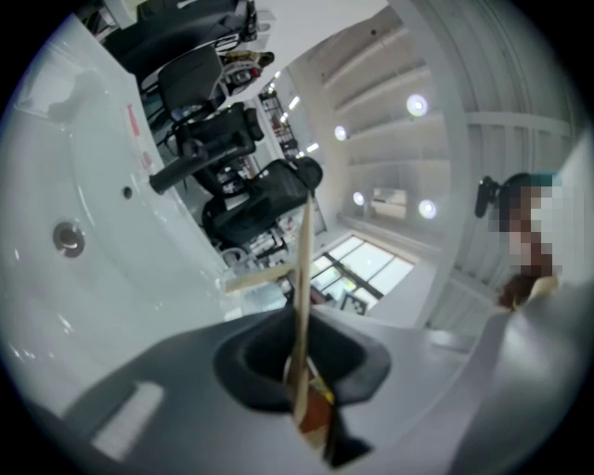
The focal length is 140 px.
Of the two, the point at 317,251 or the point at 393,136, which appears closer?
the point at 393,136

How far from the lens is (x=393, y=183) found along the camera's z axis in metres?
4.373

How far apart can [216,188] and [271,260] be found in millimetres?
2505

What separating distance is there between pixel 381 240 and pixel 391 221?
2.959 ft

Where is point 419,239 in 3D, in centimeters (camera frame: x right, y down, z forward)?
(398.9, 8.2, 375.6)

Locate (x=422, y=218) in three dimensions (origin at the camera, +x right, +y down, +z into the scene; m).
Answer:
(4.300, -0.655, 3.892)

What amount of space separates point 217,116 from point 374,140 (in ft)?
18.002

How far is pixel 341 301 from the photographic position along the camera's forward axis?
0.789 ft

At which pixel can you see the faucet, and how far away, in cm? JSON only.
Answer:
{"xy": [209, 148], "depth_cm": 20.2}

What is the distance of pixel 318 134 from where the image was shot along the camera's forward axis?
199.80 inches

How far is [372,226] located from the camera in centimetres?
535.5

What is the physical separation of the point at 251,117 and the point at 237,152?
0.374 meters

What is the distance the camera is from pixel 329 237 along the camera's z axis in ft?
20.641

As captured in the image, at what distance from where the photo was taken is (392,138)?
3609 millimetres

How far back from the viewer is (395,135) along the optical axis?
3.437 m

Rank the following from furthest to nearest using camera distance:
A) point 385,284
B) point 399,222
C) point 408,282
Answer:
point 399,222, point 385,284, point 408,282

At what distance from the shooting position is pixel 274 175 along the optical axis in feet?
2.975

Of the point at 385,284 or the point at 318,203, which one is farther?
the point at 318,203
